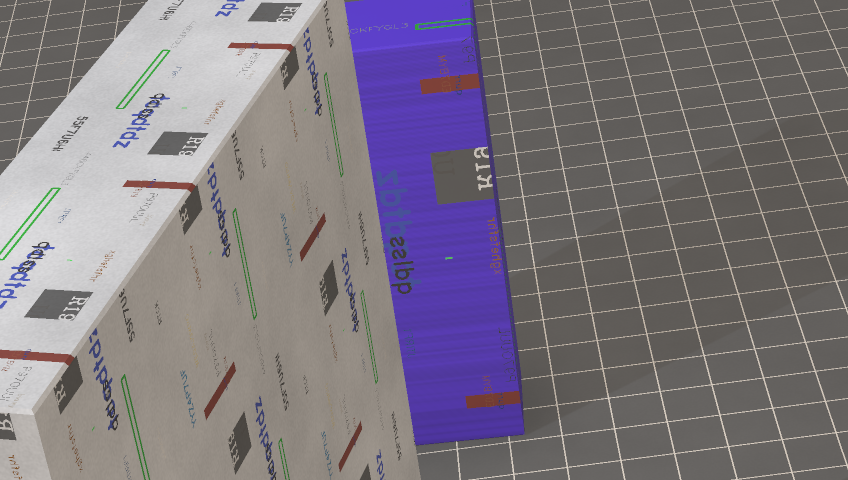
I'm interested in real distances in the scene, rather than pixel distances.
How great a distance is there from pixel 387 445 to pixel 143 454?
0.560 ft

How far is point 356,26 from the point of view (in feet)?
2.661

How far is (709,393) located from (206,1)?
349 mm

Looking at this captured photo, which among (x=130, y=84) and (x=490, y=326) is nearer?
(x=130, y=84)

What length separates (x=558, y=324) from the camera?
3.098ft

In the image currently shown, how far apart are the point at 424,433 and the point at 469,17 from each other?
172mm

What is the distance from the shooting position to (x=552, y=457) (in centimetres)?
86.8

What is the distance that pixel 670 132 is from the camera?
1069mm

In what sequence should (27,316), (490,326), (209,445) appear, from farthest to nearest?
(490,326)
(209,445)
(27,316)

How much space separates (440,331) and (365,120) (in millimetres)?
94

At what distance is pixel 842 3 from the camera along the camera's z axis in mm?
1159

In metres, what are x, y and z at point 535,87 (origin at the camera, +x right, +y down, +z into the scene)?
(0.055, -0.075, 1.124)

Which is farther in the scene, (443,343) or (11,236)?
(443,343)

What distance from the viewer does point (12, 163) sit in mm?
546

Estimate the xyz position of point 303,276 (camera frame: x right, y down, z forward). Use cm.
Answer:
(-3.2, 1.0, 59.7)

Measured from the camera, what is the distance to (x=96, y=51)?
1222 mm

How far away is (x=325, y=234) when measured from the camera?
0.611 m

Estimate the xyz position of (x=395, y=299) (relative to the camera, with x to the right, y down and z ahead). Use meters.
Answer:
(-0.011, 0.022, 0.849)

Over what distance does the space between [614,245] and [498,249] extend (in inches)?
6.41

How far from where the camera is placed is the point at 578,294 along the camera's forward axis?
961mm

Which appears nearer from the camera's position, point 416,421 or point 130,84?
point 130,84

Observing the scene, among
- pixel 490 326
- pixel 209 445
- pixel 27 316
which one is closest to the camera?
pixel 27 316
